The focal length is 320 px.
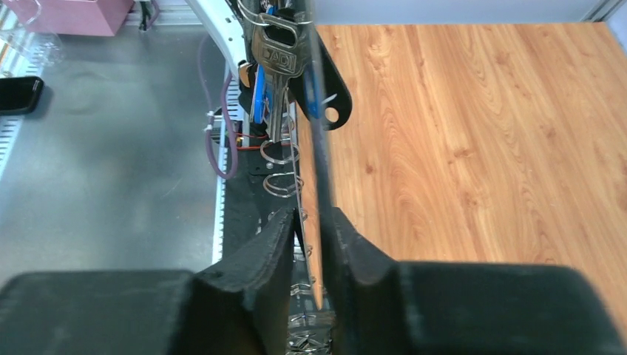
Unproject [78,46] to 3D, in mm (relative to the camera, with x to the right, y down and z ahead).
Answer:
(-455, -253, 615)

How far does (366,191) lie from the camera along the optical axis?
51.0 centimetres

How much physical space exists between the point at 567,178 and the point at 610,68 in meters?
0.309

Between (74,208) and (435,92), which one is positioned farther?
(435,92)

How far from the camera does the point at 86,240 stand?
457 millimetres

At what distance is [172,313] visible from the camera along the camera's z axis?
3.2 centimetres

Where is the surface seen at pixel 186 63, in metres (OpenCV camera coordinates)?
(-0.238, -0.216, 0.608)

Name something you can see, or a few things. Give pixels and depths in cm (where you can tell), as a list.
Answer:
- keys (278,51): 12.3 cm
- black tag (330,103)
- blue tag (259,103)

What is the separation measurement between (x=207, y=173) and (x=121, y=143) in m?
0.160

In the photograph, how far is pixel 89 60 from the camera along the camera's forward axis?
1.975 feet

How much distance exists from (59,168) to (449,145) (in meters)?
0.650

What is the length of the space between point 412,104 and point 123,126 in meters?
0.514

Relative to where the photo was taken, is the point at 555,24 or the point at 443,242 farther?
the point at 555,24

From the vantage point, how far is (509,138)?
564mm

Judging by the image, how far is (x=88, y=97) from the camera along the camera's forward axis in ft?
1.851

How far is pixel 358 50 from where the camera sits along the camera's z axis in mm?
641

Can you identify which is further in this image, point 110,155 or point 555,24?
point 555,24

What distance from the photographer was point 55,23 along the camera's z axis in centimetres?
59.4
